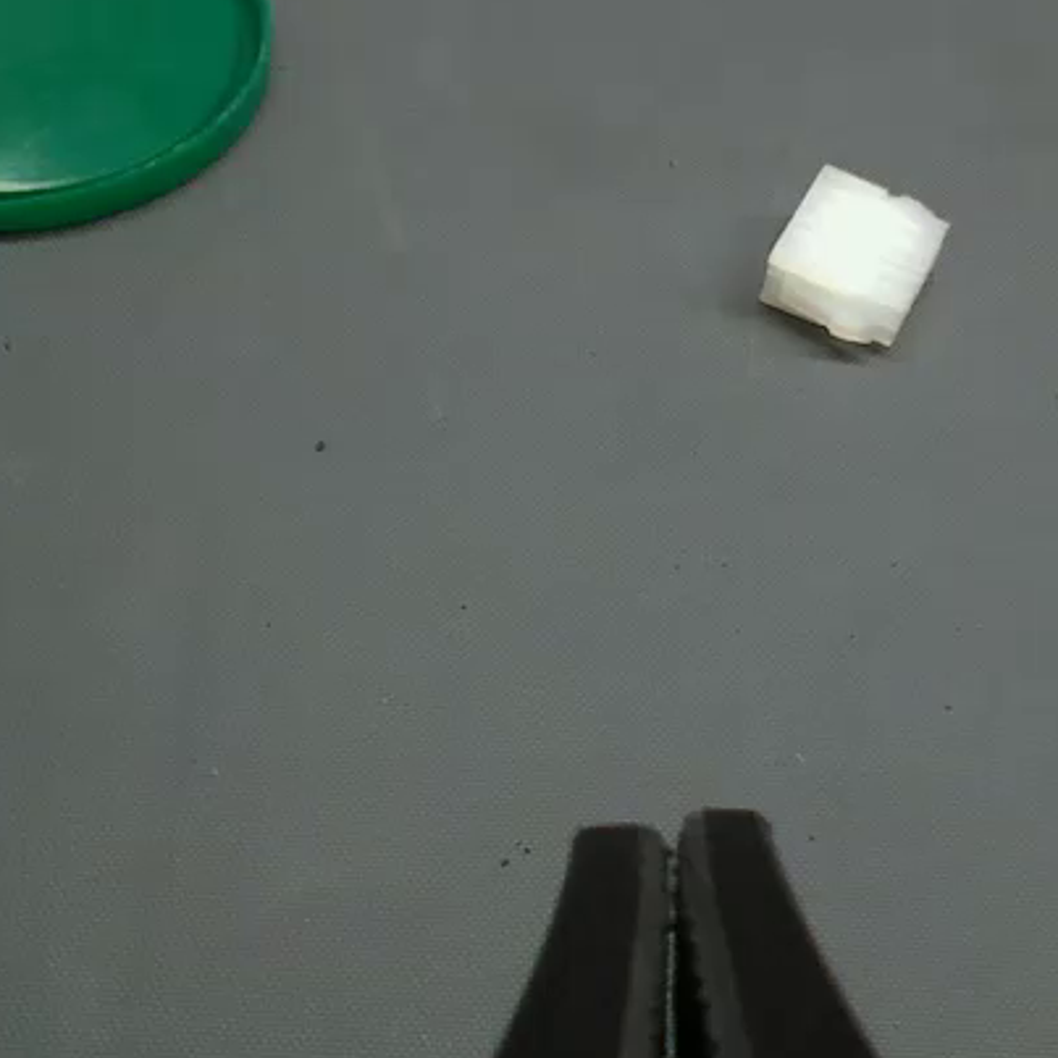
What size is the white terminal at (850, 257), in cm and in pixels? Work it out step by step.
Actual size ≈ 2.5 cm
Edge pixels: (788, 226), (917, 290)
Apparent size = √((917 − 788)² + (290 − 226)²) = 144 px
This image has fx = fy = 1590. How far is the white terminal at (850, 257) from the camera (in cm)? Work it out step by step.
Depth = focal length × actual size ÷ apparent size = 1590 × 2.5 ÷ 144 = 27.6 cm
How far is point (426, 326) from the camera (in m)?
0.264
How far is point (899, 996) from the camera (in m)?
0.212
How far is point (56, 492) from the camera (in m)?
0.242
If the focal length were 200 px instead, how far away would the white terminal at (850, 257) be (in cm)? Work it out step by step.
Depth = focal length × actual size ÷ apparent size = 200 × 2.5 ÷ 144 = 3.5 cm
